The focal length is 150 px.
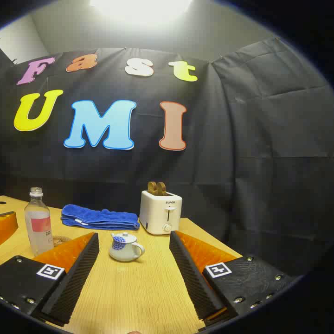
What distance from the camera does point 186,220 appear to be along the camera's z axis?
70.9 cm

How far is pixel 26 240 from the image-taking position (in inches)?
9.09

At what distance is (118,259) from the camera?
286 mm

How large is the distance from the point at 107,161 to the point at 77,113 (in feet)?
1.101

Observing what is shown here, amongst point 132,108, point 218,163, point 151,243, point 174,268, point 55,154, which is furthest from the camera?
point 218,163

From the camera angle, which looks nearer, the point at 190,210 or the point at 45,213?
the point at 45,213

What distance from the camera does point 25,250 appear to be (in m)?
0.184

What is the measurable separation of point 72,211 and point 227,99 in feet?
3.609

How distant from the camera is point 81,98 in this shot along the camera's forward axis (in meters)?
0.633

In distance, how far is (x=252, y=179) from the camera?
1.965 ft

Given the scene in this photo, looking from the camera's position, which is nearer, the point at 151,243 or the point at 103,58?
the point at 151,243

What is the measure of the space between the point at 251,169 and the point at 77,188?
82.5cm

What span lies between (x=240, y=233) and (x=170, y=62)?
4.177 ft

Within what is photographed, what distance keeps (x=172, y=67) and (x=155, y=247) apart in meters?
1.197

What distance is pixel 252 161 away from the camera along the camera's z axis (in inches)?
24.41

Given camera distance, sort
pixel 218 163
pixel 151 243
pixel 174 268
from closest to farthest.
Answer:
pixel 174 268 → pixel 151 243 → pixel 218 163

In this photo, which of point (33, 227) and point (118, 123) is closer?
point (33, 227)

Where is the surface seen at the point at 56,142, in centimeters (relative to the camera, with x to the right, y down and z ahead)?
(-53.0, -14.7, 57.3)

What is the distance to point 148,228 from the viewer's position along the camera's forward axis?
501mm

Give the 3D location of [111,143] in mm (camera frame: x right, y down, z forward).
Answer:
(-257, -130, 656)

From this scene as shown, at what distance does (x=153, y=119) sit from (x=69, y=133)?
1.448 ft

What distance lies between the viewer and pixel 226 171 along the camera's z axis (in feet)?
2.397

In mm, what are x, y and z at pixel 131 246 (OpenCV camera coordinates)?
(-75, 214, 299)
